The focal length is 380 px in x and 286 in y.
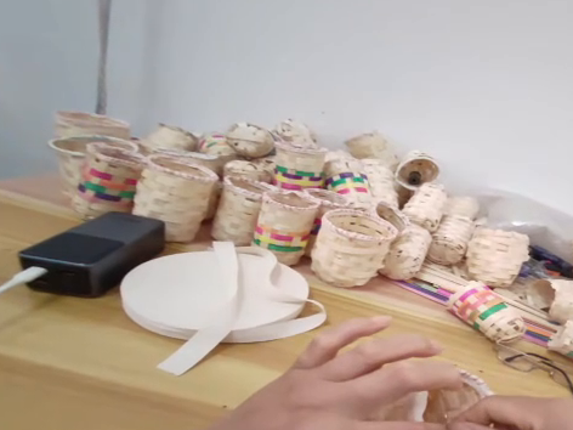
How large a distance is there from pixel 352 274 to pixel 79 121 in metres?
0.424

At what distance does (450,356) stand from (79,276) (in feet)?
1.155

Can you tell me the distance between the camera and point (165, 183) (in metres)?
0.515

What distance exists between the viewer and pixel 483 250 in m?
0.508

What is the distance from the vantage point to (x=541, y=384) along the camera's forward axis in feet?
1.070

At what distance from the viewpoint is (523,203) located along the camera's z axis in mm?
632

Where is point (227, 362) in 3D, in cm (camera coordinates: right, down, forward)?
(-5.1, 16.2, 33.9)

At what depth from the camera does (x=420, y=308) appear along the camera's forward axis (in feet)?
1.506

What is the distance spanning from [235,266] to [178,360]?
141mm

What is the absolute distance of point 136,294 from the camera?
0.406m

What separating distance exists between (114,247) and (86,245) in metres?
0.020

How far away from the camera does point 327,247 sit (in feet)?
1.531

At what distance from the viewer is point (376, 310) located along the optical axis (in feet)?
1.454

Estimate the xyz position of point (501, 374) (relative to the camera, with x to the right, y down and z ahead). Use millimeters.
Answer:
(218, 226, 343)

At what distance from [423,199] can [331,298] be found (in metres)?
0.267

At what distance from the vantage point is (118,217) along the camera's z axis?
0.510 meters

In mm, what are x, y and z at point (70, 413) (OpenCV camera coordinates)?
(-136, 174, 296)
